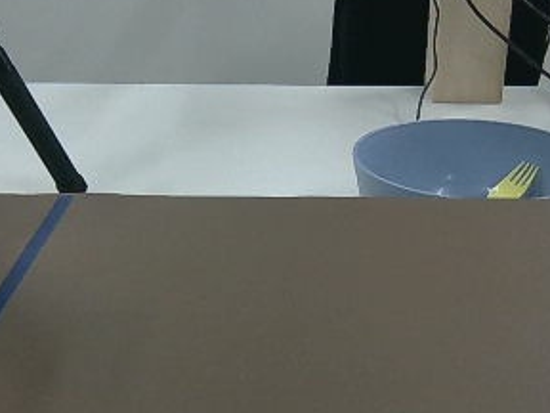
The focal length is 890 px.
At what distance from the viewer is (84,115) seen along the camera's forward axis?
1.148m

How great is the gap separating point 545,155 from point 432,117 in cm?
37.7

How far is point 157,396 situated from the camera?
393mm

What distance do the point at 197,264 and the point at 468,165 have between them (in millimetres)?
350

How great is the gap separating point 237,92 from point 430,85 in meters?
0.263

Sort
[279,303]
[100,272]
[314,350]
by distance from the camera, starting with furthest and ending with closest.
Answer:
[100,272] → [279,303] → [314,350]

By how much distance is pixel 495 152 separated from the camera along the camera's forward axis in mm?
782

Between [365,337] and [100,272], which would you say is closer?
[365,337]

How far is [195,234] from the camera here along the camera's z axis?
55.7 cm

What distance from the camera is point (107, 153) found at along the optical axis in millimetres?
1010

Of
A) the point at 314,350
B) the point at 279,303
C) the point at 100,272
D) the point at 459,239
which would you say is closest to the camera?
the point at 314,350

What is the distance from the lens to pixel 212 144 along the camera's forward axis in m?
1.044

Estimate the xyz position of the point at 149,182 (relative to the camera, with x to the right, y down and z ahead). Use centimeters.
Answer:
(-13.0, -2.4, 92.9)

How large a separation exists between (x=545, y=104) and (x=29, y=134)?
0.675m

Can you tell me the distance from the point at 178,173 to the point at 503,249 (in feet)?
1.595

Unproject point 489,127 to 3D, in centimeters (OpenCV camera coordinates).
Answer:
(19.0, -7.0, 78.8)

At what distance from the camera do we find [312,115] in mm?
1146

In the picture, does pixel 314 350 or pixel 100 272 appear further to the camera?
pixel 100 272

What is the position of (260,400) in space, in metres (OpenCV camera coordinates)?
(-0.006, 0.086, 0.391)

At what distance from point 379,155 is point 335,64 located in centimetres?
92.0

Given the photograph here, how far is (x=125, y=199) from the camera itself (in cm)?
60.6

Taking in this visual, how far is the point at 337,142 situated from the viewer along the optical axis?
1042 millimetres

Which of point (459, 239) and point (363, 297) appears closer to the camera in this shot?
point (363, 297)
